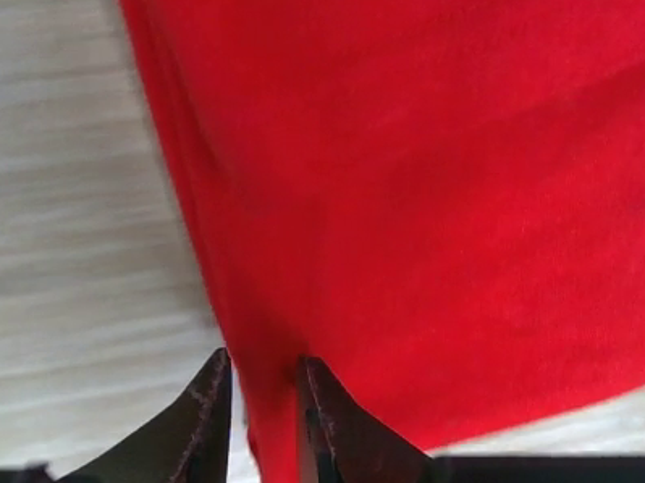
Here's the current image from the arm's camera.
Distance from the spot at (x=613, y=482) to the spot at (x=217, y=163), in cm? 10.6 cm
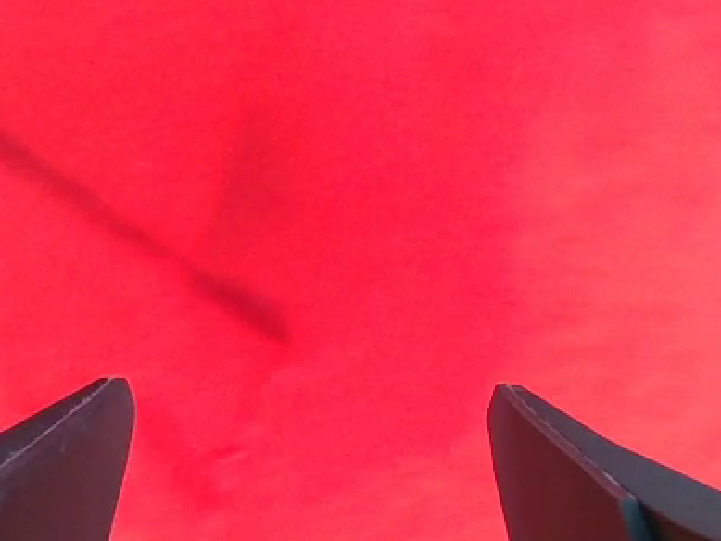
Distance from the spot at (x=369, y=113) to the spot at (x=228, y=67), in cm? 3.6 cm
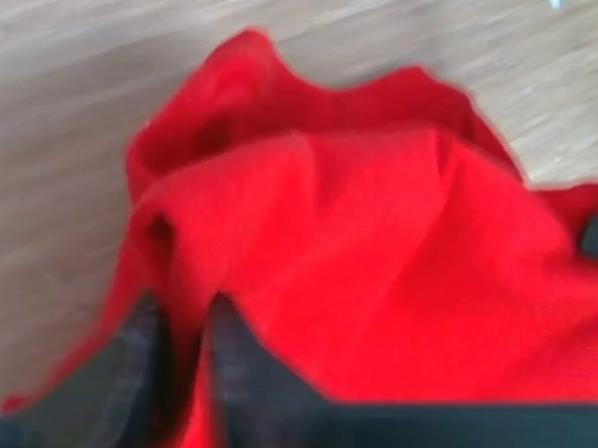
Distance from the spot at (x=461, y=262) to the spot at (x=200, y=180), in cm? 11.7 cm
